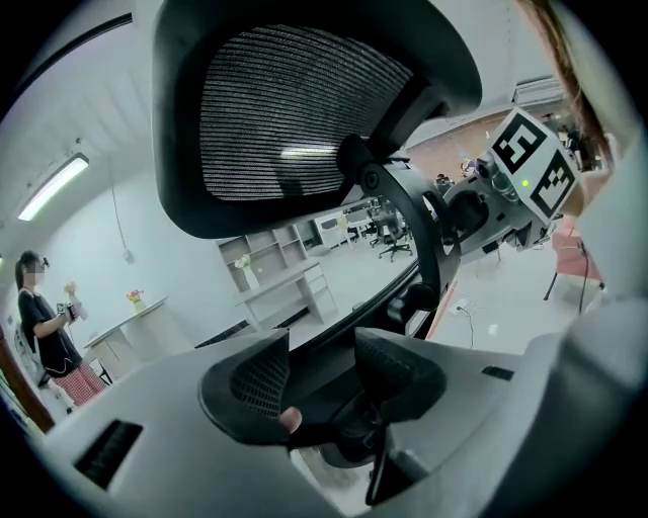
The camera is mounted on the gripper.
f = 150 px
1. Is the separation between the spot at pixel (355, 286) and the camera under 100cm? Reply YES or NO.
NO
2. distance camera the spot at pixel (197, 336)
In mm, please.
The camera is 1284mm from the spot at pixel (197, 336).
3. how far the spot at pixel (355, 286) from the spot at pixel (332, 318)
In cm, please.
Best guess: 68.5cm.
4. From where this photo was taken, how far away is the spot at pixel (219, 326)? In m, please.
Its depth is about 1.417m.
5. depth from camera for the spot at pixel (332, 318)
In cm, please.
I'd say 178.7cm.
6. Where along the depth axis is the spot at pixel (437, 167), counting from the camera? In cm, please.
I'd estimate 386.6cm.
